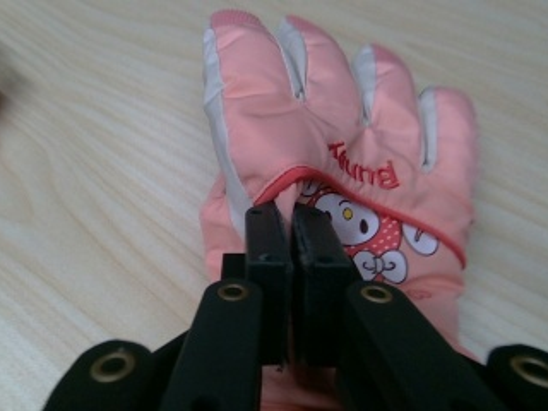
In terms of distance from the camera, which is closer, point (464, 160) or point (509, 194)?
point (464, 160)

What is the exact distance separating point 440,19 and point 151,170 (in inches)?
6.97

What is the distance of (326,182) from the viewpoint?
0.11 metres

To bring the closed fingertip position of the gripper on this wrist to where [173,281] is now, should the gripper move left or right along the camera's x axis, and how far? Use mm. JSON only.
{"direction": "left", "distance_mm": 41}

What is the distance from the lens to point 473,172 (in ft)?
0.45

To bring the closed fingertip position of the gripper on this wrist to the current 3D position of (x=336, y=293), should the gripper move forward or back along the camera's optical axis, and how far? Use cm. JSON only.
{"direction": "back", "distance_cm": 3.7}

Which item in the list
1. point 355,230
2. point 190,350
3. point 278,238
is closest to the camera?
point 190,350

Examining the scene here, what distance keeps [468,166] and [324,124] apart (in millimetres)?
54

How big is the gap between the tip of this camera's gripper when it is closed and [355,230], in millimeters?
25

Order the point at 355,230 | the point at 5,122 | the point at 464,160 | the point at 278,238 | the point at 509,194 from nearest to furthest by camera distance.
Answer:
the point at 278,238
the point at 355,230
the point at 464,160
the point at 509,194
the point at 5,122

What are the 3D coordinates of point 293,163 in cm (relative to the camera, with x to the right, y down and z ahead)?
(0.5, -1.2, 10.5)

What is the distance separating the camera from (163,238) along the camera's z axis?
15.5cm

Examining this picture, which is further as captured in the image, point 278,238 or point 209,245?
point 209,245

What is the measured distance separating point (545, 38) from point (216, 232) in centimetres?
20.0

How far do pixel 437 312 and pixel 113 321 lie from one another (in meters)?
0.11

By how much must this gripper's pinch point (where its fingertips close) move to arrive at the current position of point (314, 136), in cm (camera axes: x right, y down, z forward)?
(1.2, -2.8, 0.6)

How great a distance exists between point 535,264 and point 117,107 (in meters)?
0.20

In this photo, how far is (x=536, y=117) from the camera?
0.18 m

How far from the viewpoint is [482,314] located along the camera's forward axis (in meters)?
0.14

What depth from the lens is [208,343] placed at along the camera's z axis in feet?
0.19

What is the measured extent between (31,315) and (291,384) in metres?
0.11

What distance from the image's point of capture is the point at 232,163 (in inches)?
4.48

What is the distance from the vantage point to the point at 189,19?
216 mm

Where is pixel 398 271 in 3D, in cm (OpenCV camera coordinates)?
(3.6, 1.9, 11.3)

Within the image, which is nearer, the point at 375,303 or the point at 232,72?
the point at 375,303

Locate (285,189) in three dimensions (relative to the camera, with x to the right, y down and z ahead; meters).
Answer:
(0.003, -0.005, 0.106)

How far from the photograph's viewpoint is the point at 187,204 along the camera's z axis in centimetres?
16.2
